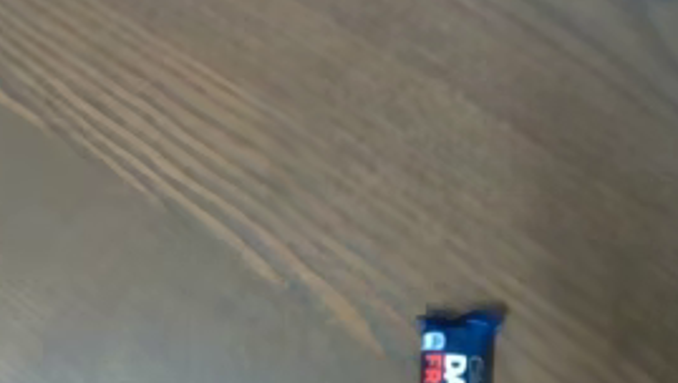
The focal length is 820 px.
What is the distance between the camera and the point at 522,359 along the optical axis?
40.3 centimetres

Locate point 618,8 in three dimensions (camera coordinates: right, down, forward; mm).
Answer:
(160, -104, 471)

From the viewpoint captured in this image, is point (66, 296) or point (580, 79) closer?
point (66, 296)

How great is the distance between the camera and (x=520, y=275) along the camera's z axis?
41.8 centimetres

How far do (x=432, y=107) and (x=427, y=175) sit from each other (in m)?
0.040

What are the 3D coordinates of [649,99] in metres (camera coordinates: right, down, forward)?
(0.170, -0.050, 0.451)

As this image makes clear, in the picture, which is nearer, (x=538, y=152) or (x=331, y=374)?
(x=331, y=374)

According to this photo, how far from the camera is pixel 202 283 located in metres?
0.417

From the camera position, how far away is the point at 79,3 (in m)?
0.474

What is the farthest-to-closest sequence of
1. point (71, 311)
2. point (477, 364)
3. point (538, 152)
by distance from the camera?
1. point (538, 152)
2. point (71, 311)
3. point (477, 364)

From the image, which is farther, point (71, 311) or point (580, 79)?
point (580, 79)

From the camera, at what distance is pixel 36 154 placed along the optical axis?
1.449ft

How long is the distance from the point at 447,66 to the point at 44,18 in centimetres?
23.2

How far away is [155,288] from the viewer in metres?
0.416

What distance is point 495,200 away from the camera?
432mm

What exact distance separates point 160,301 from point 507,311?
17.6 cm

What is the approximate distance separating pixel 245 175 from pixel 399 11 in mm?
131

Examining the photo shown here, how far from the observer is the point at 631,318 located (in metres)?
0.410

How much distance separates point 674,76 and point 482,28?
10.9 centimetres

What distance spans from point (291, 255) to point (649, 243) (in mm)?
185

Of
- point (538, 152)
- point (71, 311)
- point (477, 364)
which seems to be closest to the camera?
point (477, 364)

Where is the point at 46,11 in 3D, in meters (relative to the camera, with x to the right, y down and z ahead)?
(-0.169, -0.104, 0.472)

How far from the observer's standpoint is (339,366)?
1.321 feet
